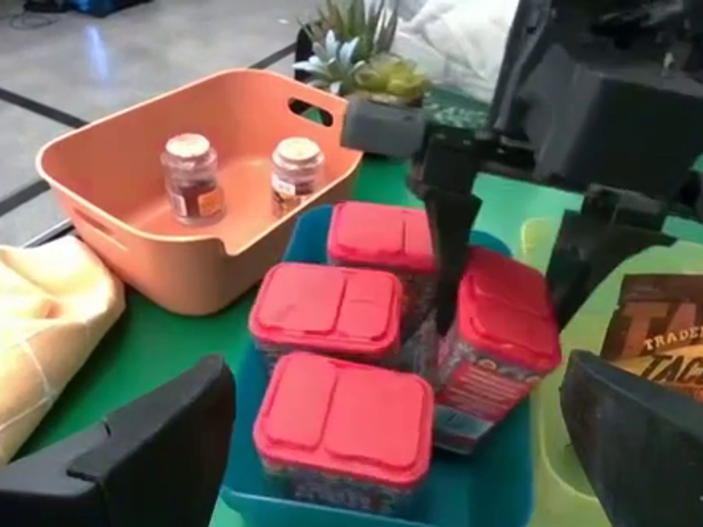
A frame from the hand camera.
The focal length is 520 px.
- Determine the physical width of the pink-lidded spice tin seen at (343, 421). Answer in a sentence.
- The pink-lidded spice tin seen at (343, 421) is roughly 6.6 cm across.
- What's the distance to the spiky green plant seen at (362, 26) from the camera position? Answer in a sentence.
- Looking through the camera, the spiky green plant seen at (362, 26) is about 45.6 cm away.
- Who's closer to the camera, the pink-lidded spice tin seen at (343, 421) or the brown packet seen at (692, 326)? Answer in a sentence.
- Depth-wise, of the pink-lidded spice tin seen at (343, 421) and the brown packet seen at (692, 326), the nearer is the pink-lidded spice tin.
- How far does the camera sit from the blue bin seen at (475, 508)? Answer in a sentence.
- Measured from the camera, the blue bin seen at (475, 508) is 24.9 cm away.
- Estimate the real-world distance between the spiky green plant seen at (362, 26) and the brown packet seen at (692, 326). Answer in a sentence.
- A string stretched from the spiky green plant seen at (362, 26) to the brown packet seen at (692, 326) would measure 37.0 cm.
